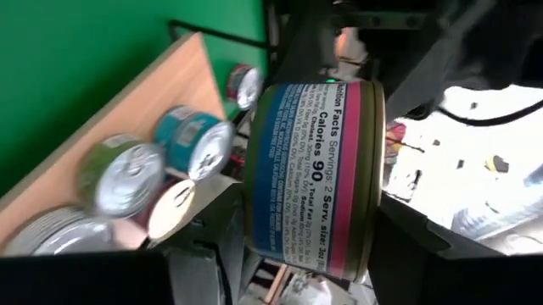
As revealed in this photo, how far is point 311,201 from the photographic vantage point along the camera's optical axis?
85 millimetres

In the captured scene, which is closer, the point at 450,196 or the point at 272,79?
the point at 272,79

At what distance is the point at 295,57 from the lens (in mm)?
156

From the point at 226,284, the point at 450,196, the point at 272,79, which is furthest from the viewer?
the point at 450,196

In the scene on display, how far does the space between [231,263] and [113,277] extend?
43 mm

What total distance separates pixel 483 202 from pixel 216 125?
9.844ft

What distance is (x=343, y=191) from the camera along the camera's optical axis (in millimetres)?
83

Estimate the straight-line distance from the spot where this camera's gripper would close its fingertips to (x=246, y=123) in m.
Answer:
0.523

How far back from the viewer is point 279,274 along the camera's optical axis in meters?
2.747

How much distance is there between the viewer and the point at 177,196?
357 millimetres

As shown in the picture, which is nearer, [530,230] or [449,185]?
[530,230]

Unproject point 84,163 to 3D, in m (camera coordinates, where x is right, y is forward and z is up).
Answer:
(-0.175, 0.259, -0.011)

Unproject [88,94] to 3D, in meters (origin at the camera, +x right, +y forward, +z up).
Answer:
(-0.192, 0.290, 0.060)

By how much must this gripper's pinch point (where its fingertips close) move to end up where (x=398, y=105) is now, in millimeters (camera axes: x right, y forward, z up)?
(49, 19, 40)

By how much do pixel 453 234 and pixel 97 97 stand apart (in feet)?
1.108

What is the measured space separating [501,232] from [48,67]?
3025 mm

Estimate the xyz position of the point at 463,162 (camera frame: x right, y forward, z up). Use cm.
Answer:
(202.8, 288.1, -11.8)

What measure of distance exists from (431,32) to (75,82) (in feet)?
1.002

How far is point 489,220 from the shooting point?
2.370m

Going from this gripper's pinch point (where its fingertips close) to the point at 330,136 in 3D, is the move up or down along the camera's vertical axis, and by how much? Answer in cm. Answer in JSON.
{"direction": "up", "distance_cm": 2.3}

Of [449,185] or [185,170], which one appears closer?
[185,170]

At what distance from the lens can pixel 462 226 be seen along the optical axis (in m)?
2.623

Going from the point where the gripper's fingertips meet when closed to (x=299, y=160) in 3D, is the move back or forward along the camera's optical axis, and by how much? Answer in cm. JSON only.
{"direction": "back", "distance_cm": 2.3}

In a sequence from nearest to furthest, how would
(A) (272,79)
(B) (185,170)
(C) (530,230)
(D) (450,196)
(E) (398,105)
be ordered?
(E) (398,105)
(A) (272,79)
(B) (185,170)
(C) (530,230)
(D) (450,196)

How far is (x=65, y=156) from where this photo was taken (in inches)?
9.70

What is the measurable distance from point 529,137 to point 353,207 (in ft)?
11.023

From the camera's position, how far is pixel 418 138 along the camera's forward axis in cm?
340.7
